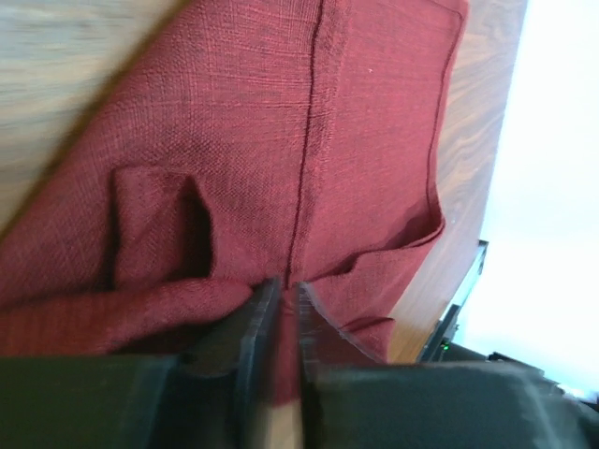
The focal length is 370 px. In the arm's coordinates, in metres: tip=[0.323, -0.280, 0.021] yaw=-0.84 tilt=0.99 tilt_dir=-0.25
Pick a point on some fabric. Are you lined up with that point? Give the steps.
Fabric: at (263, 149)
Spot straight below the gripper: (277, 284)
Error right in the image ≈ -0.004 m
Error up in the image ≈ 0.056 m
Image right, in the arm's axes = (cos(yaw), sin(yaw)) = (cos(-0.84), sin(-0.84)) = (0.667, -0.745)
Image up, in the arm's axes = (-sin(yaw), cos(yaw)) = (0.745, 0.667)
Move = error right * image right + error up * image up = -0.004 * (0.667, -0.745) + 0.056 * (0.745, 0.667) = (0.039, 0.040) m
Goal = tip + move = (0.323, -0.280) + (0.039, 0.040) = (0.362, -0.240) m
Distance to move = sqrt(0.039^2 + 0.040^2) = 0.056 m
Lined up (within 0.02 m)? 0.056 >= 0.02, so no
